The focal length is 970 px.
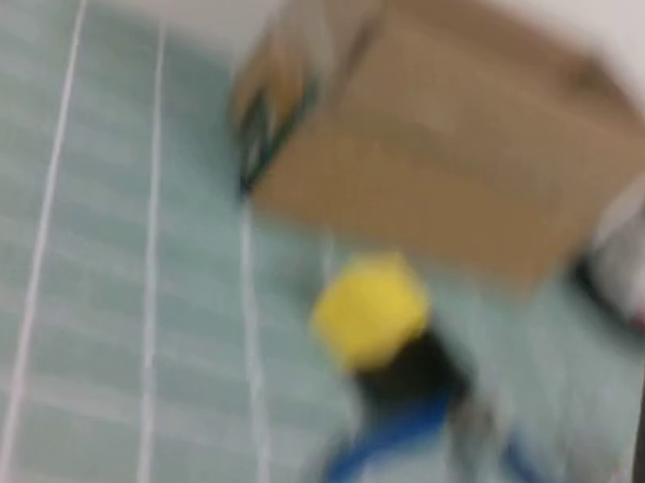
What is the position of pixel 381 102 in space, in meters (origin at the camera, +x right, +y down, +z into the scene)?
(0.029, -0.068, 0.473)

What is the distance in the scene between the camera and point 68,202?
18.50 inches

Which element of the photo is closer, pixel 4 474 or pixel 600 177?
pixel 4 474

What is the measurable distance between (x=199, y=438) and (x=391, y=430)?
9.0 cm

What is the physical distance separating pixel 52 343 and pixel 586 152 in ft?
0.98

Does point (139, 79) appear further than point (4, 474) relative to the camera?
Yes

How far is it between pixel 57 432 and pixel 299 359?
128 mm

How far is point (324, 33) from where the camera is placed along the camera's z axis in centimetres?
50.4

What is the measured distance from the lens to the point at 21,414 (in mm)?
365

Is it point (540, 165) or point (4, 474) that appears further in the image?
point (540, 165)

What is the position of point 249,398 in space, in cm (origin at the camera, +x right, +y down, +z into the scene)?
(-3.2, 6.8, 42.6)

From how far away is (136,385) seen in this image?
402mm

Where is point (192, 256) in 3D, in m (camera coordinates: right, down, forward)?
(-0.064, 0.008, 0.482)

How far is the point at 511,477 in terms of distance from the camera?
0.46m

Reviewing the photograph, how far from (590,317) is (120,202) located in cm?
30.8

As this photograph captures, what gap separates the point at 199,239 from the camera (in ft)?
1.63

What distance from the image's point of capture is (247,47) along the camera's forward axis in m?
0.67

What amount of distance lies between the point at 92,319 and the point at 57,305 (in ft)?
0.05

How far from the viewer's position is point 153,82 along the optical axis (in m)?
0.59

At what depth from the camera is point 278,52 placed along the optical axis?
55.9 cm

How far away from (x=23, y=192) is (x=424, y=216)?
0.681 ft
